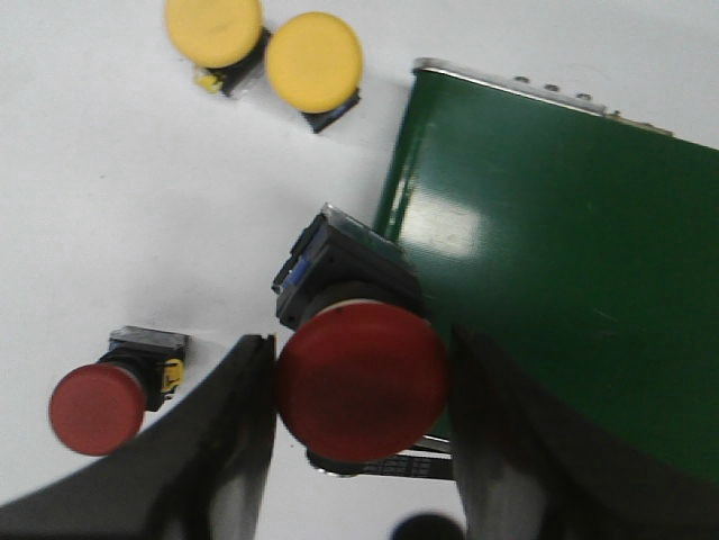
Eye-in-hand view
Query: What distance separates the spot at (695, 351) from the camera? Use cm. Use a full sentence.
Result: The camera is separated from the spot at (695, 351) by 24.8 cm.
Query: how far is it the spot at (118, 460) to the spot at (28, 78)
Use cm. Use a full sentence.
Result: A straight line from the spot at (118, 460) to the spot at (28, 78) would be 28.0 cm long.
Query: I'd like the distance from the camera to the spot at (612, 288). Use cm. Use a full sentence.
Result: From the viewpoint of this photo, the spot at (612, 288) is 24.3 cm away.
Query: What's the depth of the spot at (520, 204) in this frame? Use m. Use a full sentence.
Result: The range from the camera to the spot at (520, 204) is 0.236 m.
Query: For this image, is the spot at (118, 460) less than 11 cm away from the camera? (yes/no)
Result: Yes.
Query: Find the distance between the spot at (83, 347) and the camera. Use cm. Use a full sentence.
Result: Seen from the camera, the spot at (83, 347) lies at a depth of 30.1 cm.
